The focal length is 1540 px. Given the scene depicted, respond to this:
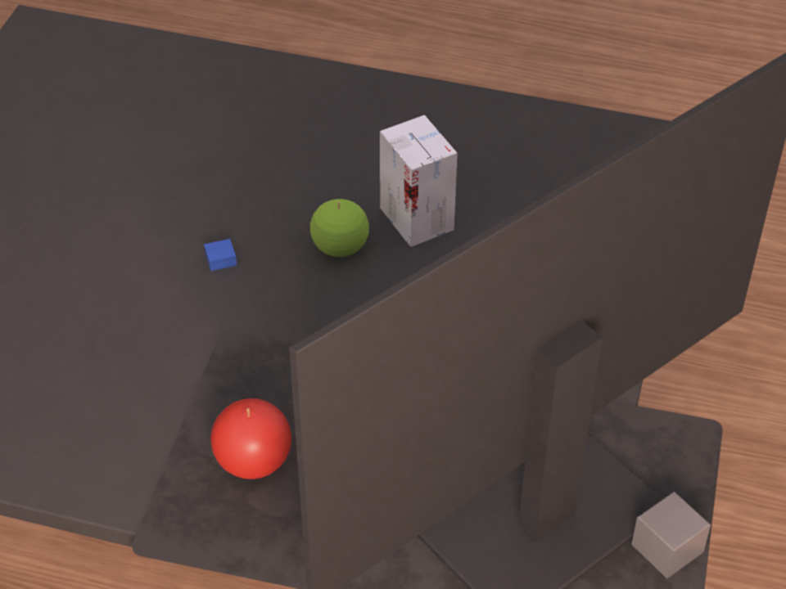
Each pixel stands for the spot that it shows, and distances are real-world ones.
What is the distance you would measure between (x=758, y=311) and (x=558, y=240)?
60.26 inches

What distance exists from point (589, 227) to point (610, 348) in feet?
0.654

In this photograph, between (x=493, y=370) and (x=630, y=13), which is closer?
(x=493, y=370)

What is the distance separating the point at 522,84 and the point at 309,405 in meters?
2.052

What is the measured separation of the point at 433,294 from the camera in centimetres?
118.0

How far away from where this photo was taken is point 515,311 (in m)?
1.281

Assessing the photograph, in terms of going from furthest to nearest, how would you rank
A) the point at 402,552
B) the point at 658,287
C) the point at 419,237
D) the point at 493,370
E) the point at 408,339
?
the point at 419,237
the point at 402,552
the point at 658,287
the point at 493,370
the point at 408,339

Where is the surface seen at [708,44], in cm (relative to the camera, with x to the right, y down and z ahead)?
(65.7, -52.1, 320.9)

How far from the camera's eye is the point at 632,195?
1294 mm

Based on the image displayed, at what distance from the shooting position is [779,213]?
2.867 m

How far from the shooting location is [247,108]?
199.6 centimetres

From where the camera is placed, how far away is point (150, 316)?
1.749 m

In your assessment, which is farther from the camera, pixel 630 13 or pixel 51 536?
pixel 630 13

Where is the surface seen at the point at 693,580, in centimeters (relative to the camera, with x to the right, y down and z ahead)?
(29.5, 28.1, 151.3)

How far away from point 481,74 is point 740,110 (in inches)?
72.30

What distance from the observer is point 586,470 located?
5.217ft

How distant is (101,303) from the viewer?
1764 millimetres
